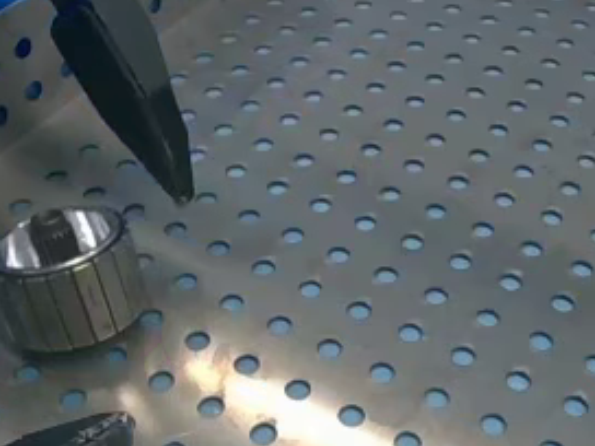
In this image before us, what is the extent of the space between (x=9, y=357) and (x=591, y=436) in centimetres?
15.4

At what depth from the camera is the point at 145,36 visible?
0.235m

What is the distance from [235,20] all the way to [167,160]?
12.7 cm

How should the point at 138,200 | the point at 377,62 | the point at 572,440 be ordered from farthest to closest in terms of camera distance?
the point at 377,62 > the point at 138,200 > the point at 572,440

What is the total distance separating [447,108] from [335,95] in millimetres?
40

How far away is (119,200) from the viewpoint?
0.276 metres

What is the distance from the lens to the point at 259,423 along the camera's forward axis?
21.6cm

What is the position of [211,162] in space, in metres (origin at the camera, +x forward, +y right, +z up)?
(0.290, -0.028, 0.019)

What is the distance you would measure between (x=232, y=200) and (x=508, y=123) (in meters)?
0.101

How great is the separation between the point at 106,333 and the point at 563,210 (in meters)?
0.146

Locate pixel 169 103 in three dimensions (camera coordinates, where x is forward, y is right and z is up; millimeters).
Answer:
(241, -34, 31)

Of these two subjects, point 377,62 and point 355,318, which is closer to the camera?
point 355,318

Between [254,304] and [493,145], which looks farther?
[493,145]

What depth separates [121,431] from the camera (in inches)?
3.86

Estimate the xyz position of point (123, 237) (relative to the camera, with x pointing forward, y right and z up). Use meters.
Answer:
(0.220, -0.044, -0.004)

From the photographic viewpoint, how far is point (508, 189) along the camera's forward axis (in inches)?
11.01

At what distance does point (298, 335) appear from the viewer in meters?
0.237

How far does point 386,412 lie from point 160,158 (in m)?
0.093

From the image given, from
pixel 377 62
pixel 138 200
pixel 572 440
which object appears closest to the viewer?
pixel 572 440

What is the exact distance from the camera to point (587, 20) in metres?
0.354

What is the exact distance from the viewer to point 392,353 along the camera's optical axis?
23.2 cm

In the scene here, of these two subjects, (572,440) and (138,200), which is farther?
(138,200)

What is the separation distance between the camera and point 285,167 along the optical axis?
28.9cm
